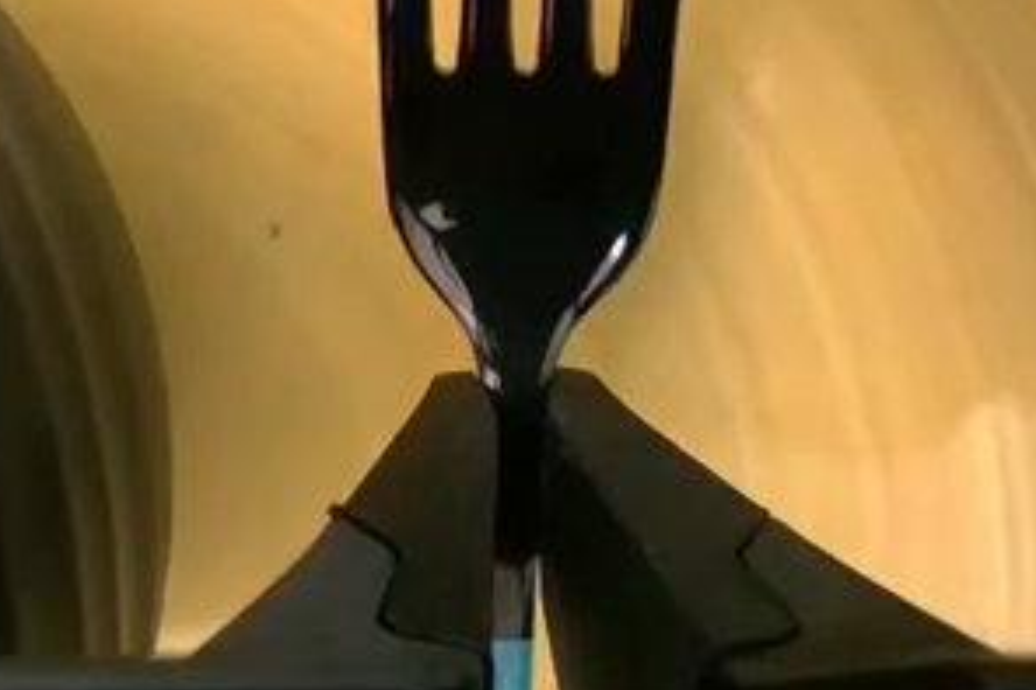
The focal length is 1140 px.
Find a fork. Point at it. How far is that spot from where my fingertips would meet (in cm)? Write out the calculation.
Where the fingertips would meet: at (509, 419), depth: about 10.9 cm
Fork: at (523, 152), depth: about 10.0 cm
Ahead = object depth - fingertip depth = 10.0 - 10.9 = -0.9 cm
Right of the fingertips: about 0.0 cm
Down from the fingertips: about -2.5 cm
Distance = sqrt(ahead^2 + right^2 + down^2) = sqrt((-0.9)^2 + 0.0^2 + (-2.5)^2) = 2.7 cm
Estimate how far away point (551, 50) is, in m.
0.099
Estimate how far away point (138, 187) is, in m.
0.140
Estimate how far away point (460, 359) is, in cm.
13.0
